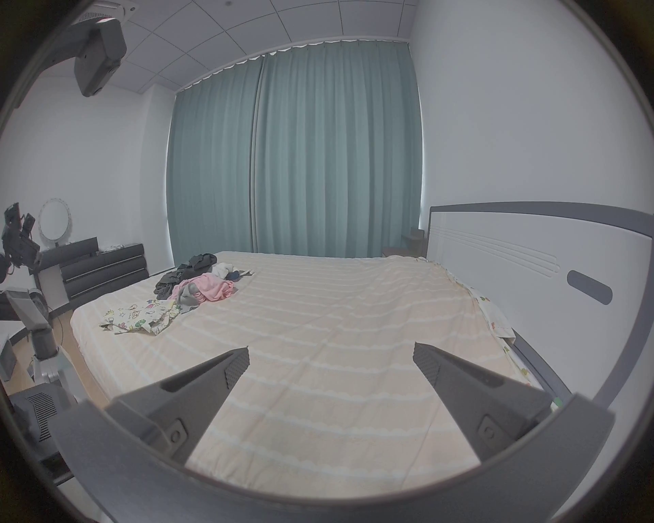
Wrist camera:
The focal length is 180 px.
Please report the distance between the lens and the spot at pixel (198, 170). 1797 millimetres
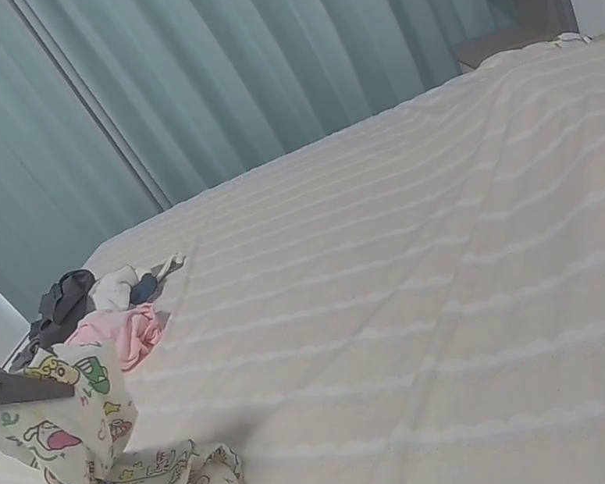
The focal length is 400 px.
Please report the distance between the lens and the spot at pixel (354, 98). 1589 millimetres
